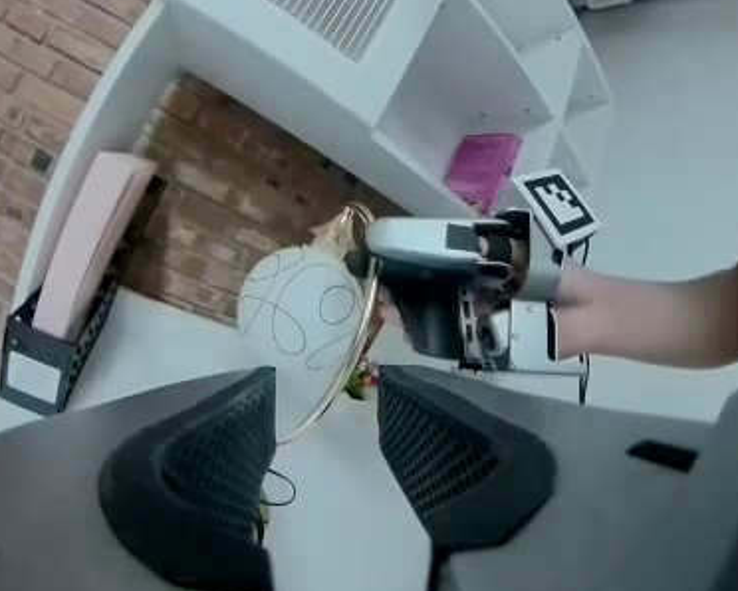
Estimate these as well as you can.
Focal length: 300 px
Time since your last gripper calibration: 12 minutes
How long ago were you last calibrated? 12 minutes ago
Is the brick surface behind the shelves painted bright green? No, the bricks I can see are brown, not bright green.
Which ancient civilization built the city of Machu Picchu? Machu Picchu was built by the Inca.
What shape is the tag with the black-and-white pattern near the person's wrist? Square
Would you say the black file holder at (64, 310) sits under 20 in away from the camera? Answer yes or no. Yes
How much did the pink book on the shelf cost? I can't tell what it cost from the photo.
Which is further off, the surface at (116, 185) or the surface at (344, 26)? The surface at (344, 26)
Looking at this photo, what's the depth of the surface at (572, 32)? 20.8 in
